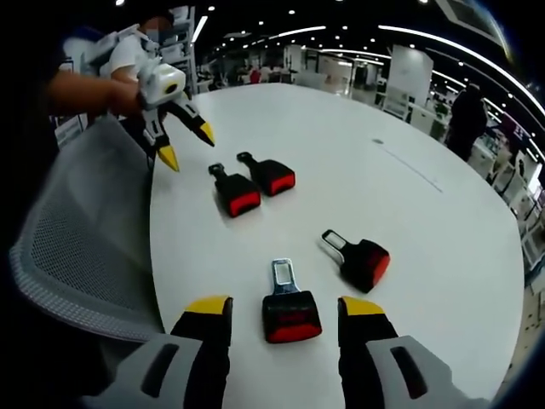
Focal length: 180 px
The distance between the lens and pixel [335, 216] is 258 mm.
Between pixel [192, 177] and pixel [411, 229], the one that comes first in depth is pixel [411, 229].
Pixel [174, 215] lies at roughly 255 mm from the camera.
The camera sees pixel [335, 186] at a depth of 307 mm.
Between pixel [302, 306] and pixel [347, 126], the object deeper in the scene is pixel [347, 126].
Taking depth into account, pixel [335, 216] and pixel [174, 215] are 252 mm apart.
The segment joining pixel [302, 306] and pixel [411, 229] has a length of 225 mm.
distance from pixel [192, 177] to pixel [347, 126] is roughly 525 mm
